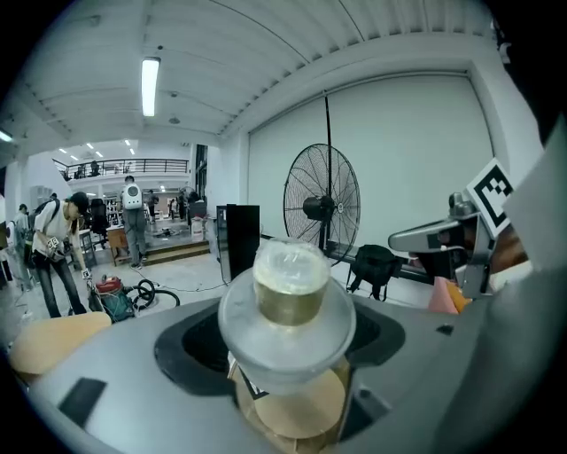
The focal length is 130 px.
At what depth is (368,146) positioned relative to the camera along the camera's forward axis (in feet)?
3.71

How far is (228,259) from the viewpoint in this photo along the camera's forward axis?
1.40 m

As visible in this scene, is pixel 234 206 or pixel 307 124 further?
pixel 307 124

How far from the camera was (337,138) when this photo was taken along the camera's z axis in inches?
52.39

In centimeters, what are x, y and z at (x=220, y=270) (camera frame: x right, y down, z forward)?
(-103.8, 70.4, 203.3)

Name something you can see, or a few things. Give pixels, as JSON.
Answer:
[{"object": "small container", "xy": [288, 298]}]

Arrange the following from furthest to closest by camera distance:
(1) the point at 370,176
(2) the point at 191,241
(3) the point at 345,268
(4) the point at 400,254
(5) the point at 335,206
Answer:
(2) the point at 191,241, (3) the point at 345,268, (1) the point at 370,176, (4) the point at 400,254, (5) the point at 335,206

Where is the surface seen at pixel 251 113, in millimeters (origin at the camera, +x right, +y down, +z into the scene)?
(-565, -2044, 1901)

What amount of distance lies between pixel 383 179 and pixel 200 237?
11.822 feet

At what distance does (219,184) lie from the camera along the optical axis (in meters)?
3.26

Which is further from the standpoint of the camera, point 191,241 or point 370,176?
point 191,241

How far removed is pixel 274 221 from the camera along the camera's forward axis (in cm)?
224.7

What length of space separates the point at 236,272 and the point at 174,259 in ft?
6.03

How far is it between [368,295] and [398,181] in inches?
45.21

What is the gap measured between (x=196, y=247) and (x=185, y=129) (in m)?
2.81

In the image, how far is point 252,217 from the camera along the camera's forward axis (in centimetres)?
147.5

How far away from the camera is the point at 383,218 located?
1166 mm

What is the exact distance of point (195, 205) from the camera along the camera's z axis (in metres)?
3.19
